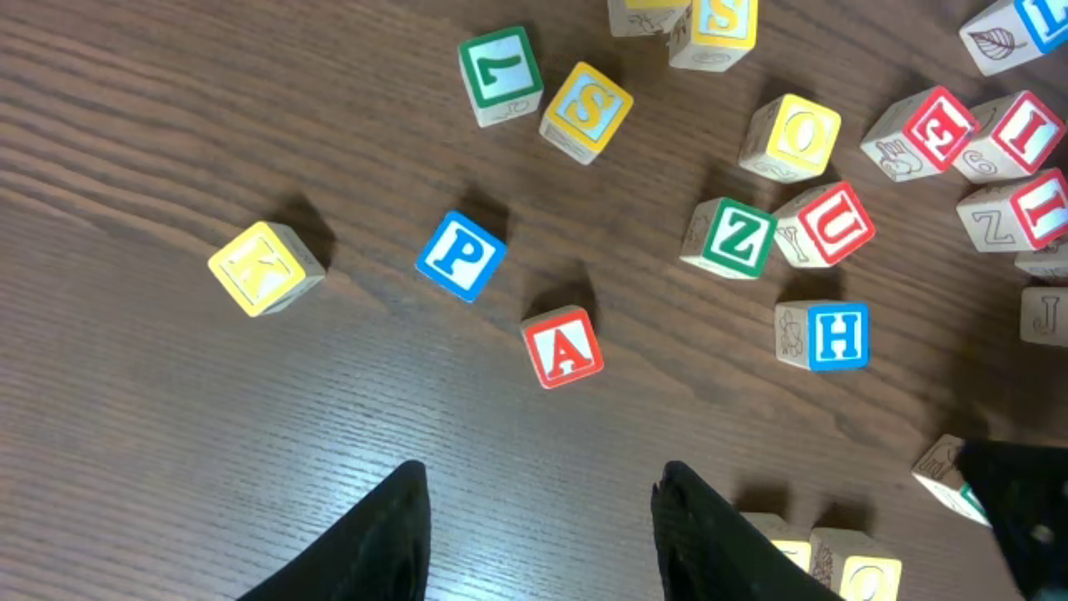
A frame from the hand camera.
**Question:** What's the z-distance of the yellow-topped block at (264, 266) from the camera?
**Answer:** Around 22.8 cm.

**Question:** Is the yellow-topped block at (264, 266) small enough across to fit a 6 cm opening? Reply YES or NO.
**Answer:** YES.

